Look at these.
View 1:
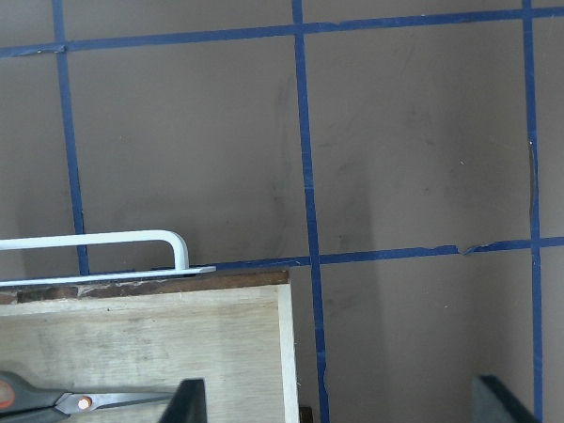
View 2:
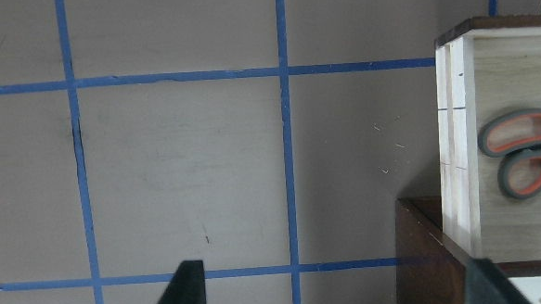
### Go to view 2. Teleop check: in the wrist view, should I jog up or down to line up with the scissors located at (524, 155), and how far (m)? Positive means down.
-0.023

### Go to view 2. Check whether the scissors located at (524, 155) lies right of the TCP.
Yes.

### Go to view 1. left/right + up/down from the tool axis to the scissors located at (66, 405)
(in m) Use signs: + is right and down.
[-0.203, 0.104]

